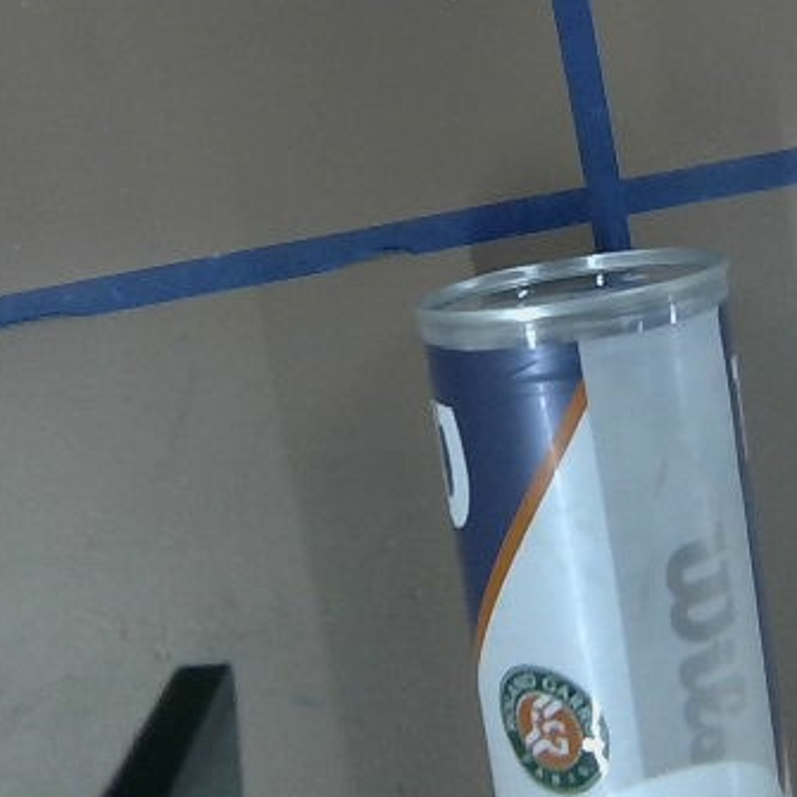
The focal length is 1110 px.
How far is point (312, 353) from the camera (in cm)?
30.3
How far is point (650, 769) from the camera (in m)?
0.245
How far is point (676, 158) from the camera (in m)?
0.303
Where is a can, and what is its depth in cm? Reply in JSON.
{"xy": [586, 412], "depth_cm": 23.5}
